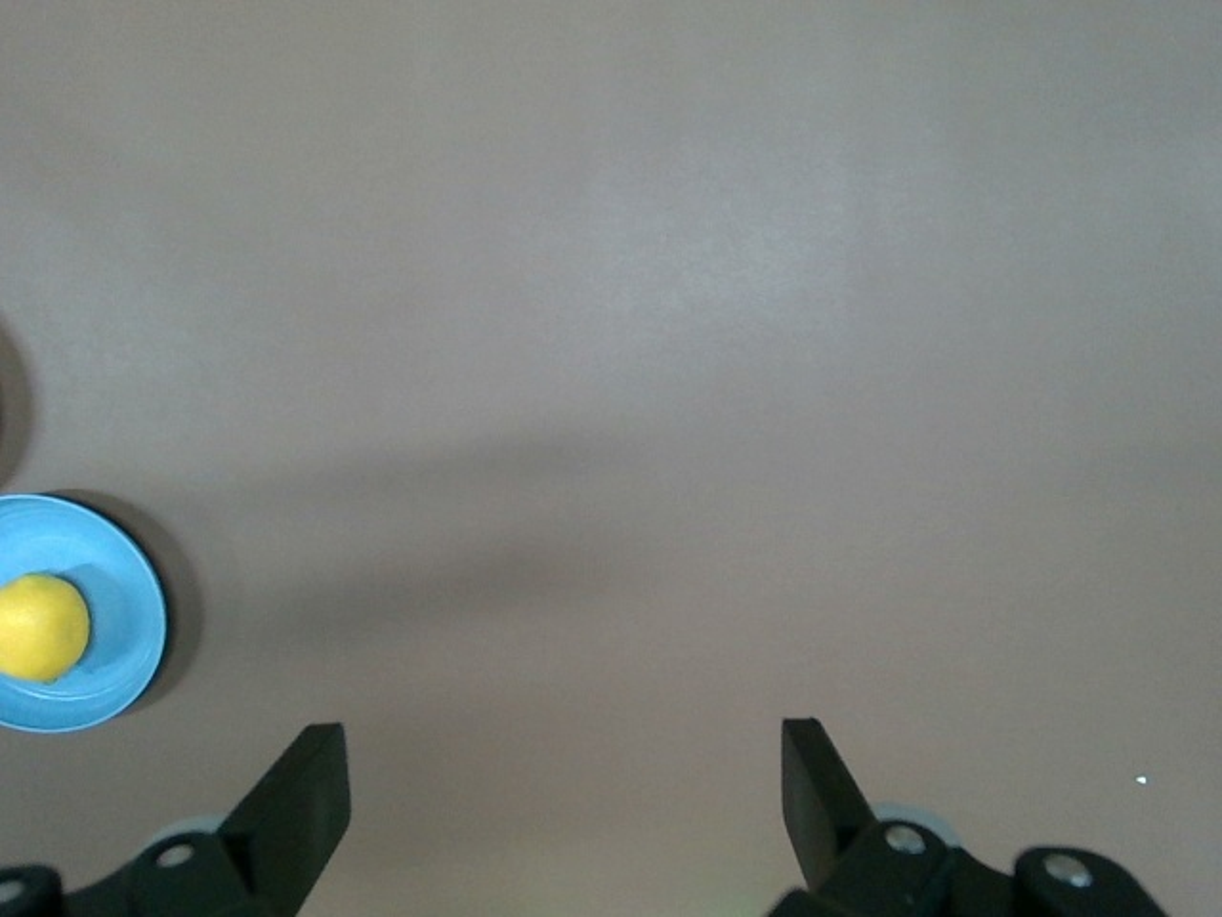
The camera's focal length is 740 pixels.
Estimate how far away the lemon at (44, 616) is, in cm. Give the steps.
Physical span ≈ 8.1 cm
Opposite edges: (44, 575), (44, 681)
Span in pixels = 681 - 575 = 106 px
Distance from the camera = focal length * physical span / span in pixels = 740 * 8.1 / 106 = 56.5 cm
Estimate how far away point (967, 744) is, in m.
0.64
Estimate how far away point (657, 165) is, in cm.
55.7
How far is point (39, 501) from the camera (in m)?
0.57
